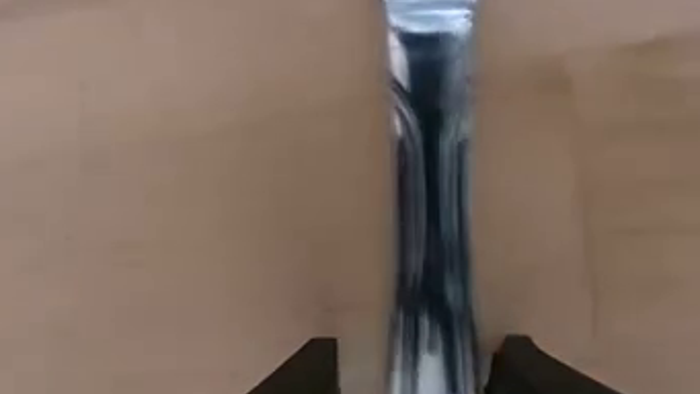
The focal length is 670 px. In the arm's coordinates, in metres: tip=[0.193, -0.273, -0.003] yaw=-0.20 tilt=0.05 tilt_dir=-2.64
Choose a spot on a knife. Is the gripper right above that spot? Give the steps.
Knife: at (421, 249)
Where the gripper would land: (407, 367)
Error right in the picture ≈ 0.002 m
Error up in the picture ≈ 0.020 m
Picture right, in the arm's axes = (cos(yaw), sin(yaw)) = (cos(-0.20), sin(-0.20)) = (0.980, -0.199)
Picture up, in the arm's axes = (-sin(yaw), cos(yaw)) = (0.199, 0.980)
Move = error right · picture right + error up · picture up = 0.002 · (0.980, -0.199) + 0.020 · (0.199, 0.980) = (0.006, 0.019) m
Target = tip + move = (0.193, -0.273) + (0.006, 0.019) = (0.199, -0.254) m
Length of the move = √(0.006² + 0.019²) = 0.01992 m
Lined up (within 0.02 m)? 0.01992 < 0.02, so yes
